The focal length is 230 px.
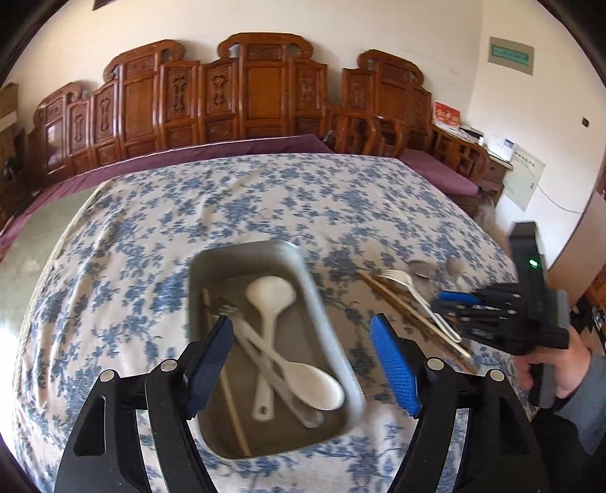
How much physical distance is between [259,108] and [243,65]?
0.28 meters

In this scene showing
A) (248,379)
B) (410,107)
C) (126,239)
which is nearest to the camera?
(248,379)

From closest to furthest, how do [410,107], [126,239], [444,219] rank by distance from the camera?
[126,239] < [444,219] < [410,107]

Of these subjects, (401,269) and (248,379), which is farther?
(401,269)

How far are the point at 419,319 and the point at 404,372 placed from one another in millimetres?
219

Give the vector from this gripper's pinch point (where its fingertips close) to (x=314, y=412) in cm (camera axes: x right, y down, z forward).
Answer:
(1.1, 10.5, 4.8)

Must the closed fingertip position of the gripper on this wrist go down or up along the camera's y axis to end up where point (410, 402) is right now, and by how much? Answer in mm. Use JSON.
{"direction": "down", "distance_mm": 17}

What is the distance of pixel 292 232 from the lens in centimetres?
36.6

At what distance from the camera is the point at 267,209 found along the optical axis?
40.9 cm

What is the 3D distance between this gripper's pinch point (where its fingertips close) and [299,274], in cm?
13.8

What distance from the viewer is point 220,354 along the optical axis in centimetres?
9.6

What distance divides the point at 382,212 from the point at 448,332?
271 mm

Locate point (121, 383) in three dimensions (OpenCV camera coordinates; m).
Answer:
(-0.071, 0.050, 0.061)

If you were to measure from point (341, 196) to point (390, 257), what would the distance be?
18.6 cm

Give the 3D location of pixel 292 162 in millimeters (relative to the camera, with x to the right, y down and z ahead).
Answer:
(-26, -257, 589)

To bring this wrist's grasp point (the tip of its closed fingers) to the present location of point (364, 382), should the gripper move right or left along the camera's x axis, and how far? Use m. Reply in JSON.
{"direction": "right", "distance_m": 0.062}

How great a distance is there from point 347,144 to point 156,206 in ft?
2.76

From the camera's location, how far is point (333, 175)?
549 mm

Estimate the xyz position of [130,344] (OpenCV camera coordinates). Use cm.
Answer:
(-19.6, 9.9, 19.9)

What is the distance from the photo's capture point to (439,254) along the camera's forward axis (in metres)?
0.36

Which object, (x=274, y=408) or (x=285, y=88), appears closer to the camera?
(x=274, y=408)

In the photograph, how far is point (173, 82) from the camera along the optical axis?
0.83 meters

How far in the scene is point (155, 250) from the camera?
310 mm

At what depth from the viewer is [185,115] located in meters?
0.95

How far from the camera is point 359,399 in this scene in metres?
0.15

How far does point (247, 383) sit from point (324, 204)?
342mm
